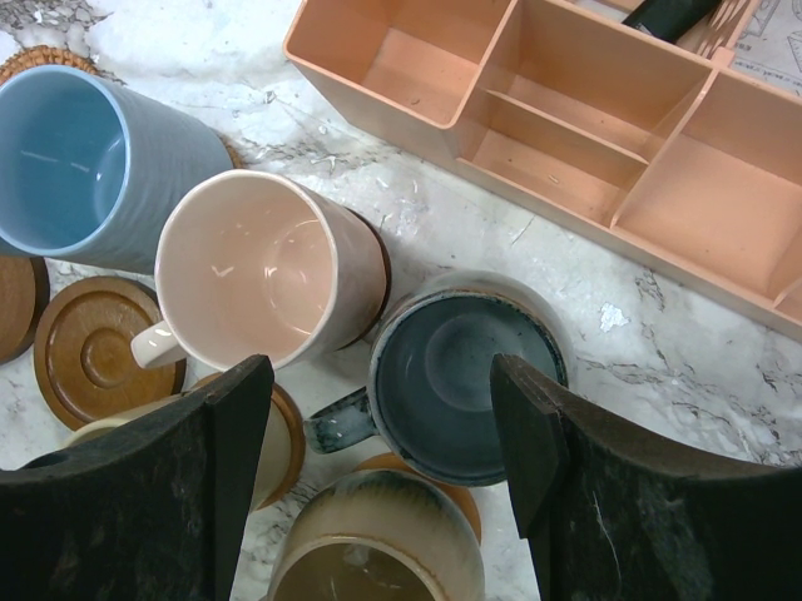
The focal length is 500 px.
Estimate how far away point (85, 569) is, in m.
0.062
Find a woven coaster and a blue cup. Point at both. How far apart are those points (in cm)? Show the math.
Woven coaster: at (40, 55), depth ~ 33.2 cm
Blue cup: at (98, 159), depth ~ 30.4 cm
Offset across the image ~ 9.7 cm
Depth offset = 33.2 - 30.4 = 2.8 cm
Distance = sqrt(offset across the image**2 + depth offset**2) = sqrt(9.7**2 + 2.8**2) = 10.1 cm
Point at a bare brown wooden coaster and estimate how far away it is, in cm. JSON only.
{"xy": [90, 378], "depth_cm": 32.8}
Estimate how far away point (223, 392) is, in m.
0.110
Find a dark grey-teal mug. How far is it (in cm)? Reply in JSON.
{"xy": [424, 400], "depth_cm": 24.1}
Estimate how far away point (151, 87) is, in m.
0.322
